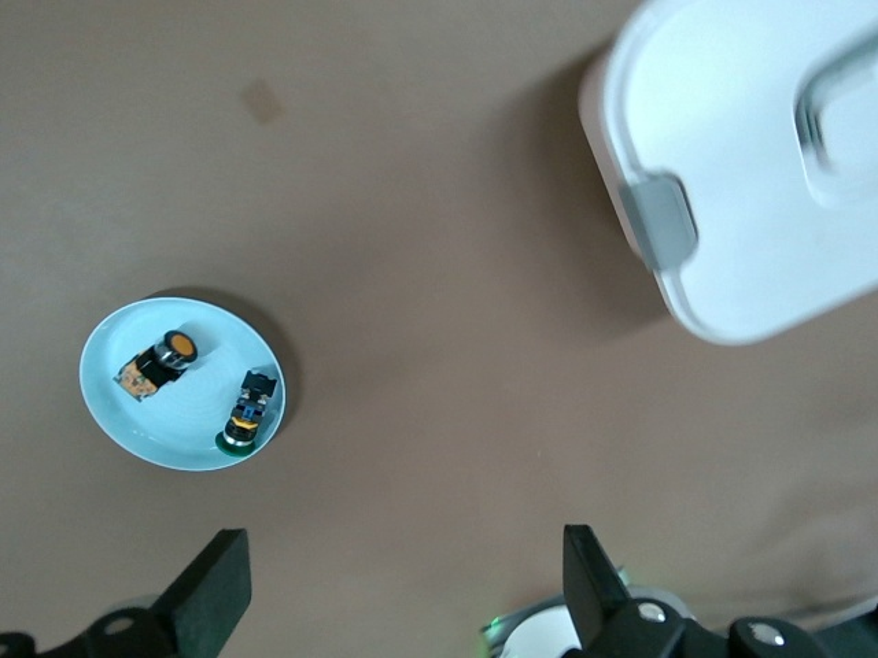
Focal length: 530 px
The real-world width of the light-blue plate is close to 19 centimetres.
The camera depth at the light-blue plate is 53 centimetres.
